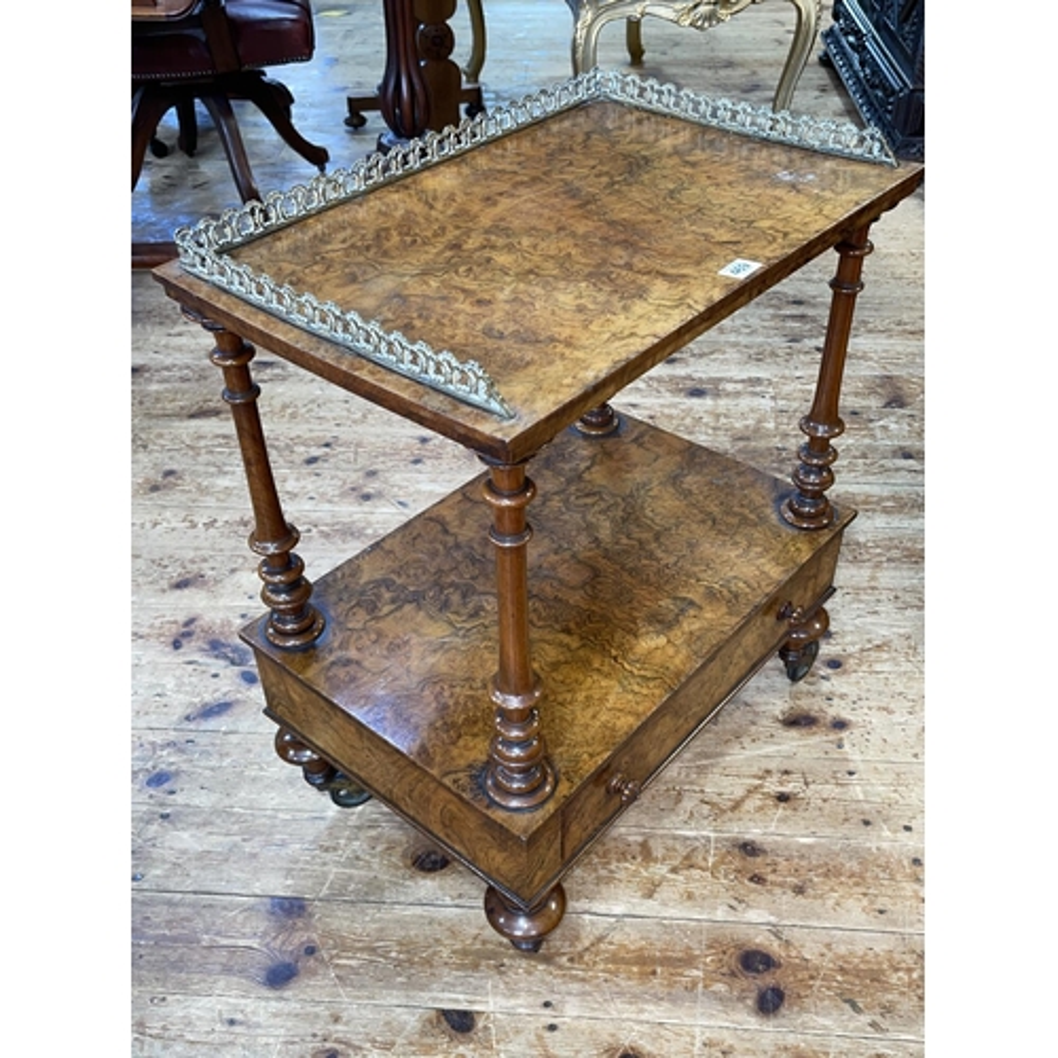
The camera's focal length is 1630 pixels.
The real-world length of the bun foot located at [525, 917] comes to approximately 8 centimetres.
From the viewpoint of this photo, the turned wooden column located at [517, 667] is 146 centimetres away.
